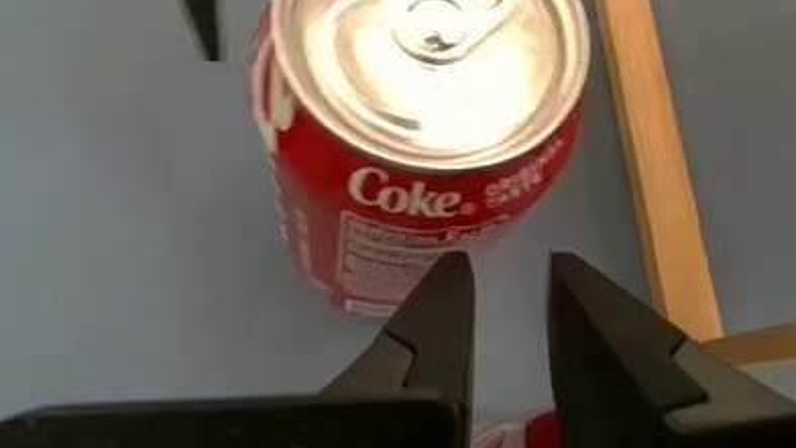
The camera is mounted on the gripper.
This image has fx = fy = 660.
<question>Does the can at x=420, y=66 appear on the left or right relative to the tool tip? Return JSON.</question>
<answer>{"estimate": "left"}</answer>
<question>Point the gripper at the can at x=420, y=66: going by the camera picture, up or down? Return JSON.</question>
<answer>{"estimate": "up"}</answer>
